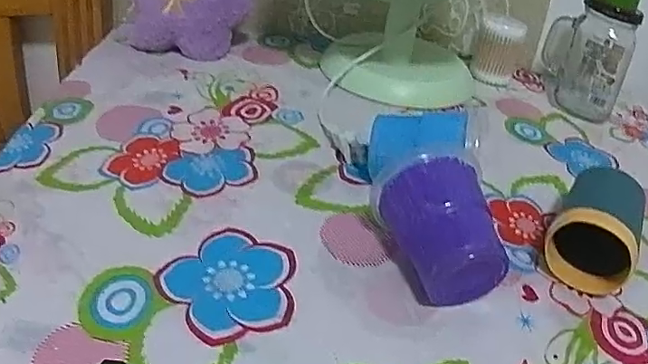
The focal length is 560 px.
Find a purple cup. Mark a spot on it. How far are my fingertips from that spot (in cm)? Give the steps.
Where the fingertips would meet: pixel (351, 356), depth ≈ 13.1 cm
Purple cup: pixel (429, 202), depth ≈ 33.1 cm
Ahead = object depth - fingertip depth = 33.1 - 13.1 = 20.0 cm
Right of the fingertips ≈ 4.6 cm
Down from the fingertips ≈ -4.0 cm
Straight-line distance = √(ahead² + right² + down²) = √(20.0² + 4.6² + (-4.0)²) = 20.9 cm
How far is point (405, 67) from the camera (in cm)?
59.2
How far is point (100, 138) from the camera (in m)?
0.437
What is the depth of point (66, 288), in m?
0.303
